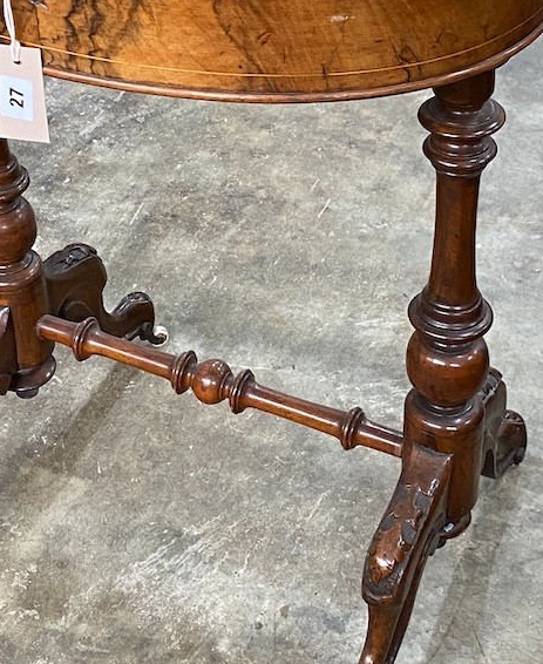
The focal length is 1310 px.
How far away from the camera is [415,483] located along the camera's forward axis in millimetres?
1374

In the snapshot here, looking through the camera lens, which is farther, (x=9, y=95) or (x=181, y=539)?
(x=181, y=539)

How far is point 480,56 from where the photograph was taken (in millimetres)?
1043

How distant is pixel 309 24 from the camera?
0.97 metres

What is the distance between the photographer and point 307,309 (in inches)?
76.6

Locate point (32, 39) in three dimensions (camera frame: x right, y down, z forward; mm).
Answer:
(-195, -238, 1053)

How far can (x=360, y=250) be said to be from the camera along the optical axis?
206 centimetres

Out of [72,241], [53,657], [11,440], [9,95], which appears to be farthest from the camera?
[72,241]

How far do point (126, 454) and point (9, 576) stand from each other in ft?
0.78

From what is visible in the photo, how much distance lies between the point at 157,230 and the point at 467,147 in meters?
0.97

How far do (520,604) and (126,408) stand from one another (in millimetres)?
583

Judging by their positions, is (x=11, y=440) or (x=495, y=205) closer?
(x=11, y=440)

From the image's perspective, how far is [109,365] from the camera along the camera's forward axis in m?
1.85

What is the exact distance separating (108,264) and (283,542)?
625 millimetres

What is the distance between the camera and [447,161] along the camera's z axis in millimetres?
1203

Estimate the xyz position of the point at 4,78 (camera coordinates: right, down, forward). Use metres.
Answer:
(-0.23, -0.21, 1.09)

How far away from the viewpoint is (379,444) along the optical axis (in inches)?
56.1

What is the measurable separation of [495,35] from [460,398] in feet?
1.42

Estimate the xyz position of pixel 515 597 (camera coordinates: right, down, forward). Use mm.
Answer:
(277, 301, 1522)

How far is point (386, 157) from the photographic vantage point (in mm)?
2261

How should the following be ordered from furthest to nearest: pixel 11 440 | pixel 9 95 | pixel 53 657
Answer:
pixel 11 440, pixel 53 657, pixel 9 95

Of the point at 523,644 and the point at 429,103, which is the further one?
the point at 523,644

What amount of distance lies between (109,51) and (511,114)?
148 centimetres
